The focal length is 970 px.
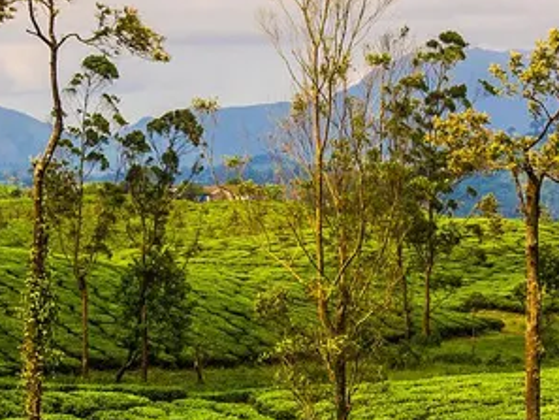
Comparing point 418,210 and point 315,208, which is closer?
point 315,208

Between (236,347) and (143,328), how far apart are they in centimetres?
1160

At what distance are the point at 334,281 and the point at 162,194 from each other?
124ft

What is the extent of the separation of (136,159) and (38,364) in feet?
123

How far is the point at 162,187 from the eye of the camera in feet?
226

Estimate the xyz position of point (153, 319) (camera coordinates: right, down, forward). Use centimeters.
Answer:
(-854, 741, 6852)

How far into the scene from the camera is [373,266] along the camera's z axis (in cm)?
3347

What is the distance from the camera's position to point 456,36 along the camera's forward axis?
77.5m

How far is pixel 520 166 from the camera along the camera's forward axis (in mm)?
26158

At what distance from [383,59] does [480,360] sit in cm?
4547

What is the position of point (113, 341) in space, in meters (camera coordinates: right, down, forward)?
(-12.66, 10.08, 77.53)

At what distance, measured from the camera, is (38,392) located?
32.9 metres

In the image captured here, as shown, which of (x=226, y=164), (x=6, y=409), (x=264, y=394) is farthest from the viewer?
(x=264, y=394)

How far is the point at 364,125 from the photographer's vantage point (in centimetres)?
3067

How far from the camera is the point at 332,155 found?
103 feet

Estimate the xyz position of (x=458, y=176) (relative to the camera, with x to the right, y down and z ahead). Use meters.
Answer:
(5.62, -1.06, 30.00)

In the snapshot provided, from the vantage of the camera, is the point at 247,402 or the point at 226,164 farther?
the point at 247,402

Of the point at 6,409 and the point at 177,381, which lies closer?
the point at 6,409

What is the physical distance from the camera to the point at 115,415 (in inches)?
2035

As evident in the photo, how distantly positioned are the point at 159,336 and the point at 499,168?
49.9 meters

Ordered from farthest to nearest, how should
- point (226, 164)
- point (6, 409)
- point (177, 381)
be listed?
1. point (177, 381)
2. point (6, 409)
3. point (226, 164)

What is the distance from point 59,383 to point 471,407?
29381 mm

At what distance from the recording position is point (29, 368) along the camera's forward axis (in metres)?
32.5
